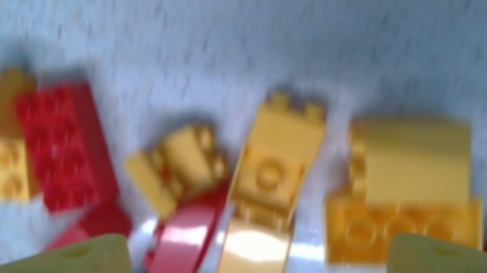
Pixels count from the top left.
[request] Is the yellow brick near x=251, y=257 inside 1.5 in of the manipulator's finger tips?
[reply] No
